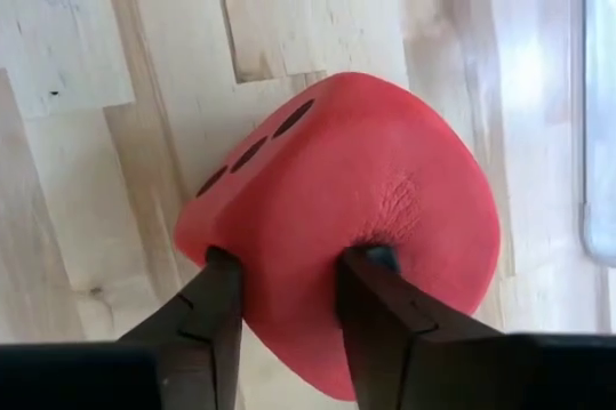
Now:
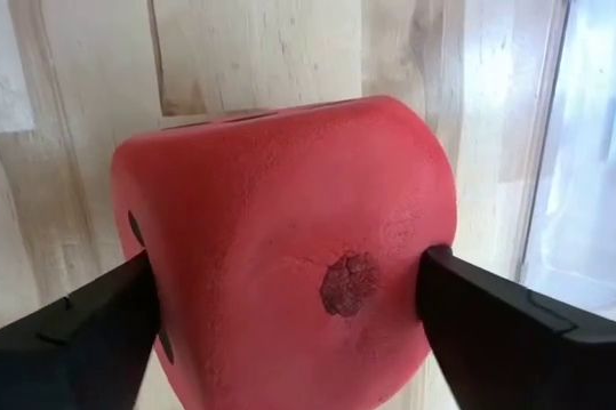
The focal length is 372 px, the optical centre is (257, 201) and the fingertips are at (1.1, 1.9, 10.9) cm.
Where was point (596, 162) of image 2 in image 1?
out of view
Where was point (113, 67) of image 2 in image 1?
[194, 45]
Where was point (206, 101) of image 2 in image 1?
[272, 68]
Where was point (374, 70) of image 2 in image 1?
[412, 28]
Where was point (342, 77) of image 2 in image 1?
[384, 38]
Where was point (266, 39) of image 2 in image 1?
[317, 11]
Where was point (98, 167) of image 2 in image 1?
[188, 131]
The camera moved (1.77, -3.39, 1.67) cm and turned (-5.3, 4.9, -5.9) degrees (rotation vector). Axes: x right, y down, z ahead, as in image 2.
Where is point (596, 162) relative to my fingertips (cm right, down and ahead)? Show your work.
Match in image 1: out of view, so can't triangulate
Depth ≈ 18.3 cm
Right of the camera ≈ 16.9 cm
Down from the camera ≈ -1.9 cm
From the fingertips = (right, down, depth) − fingertips = (16.9, -1.9, 18.3) − (1.1, 1.9, 10.9) = (15.8, -3.8, 7.4) cm
Between the fingers? no
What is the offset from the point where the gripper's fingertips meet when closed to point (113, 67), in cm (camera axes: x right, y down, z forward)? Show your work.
Match in image 1: (194, 45)
Lens distortion: small
Without the rotation = (194, 45) rotated by (5.3, -4.9, 5.9) degrees = (176, -8)
Parallax in y = -8 − 67 = -75 px
Pixels from centre = -8 − 201 = -209 px
Depth = (focal length × move down − pixels from centre × move ahead) / parallax = (372 × (-3.39) − (-209) × 1.67) / (-75) = (-1261.08 − (-349.03)) / (-75) = -912.05 / (-75) = 12.2 cm
Right of the camera = (x − centre x) × depth / focal length = (113 − 257) × 12.2 / 372 = -4.7 cm
Down from the camera = (y − centre y) × depth / focal length = (67 − 201) × 12.2 / 372 = -4.4 cm
From the fingertips = (right, down, depth) − fingertips = (-4.7, -4.4, 12.2) − (1.1, 1.9, 10.9) = (-5.8, -6.3, 1.3) cm
Between the fingers? no
